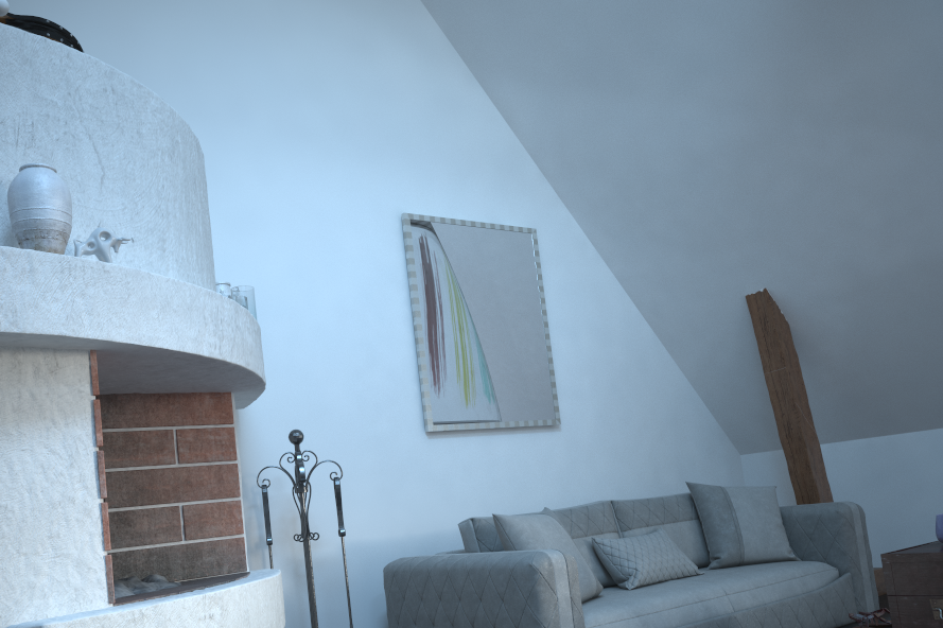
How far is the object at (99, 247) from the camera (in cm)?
265.4
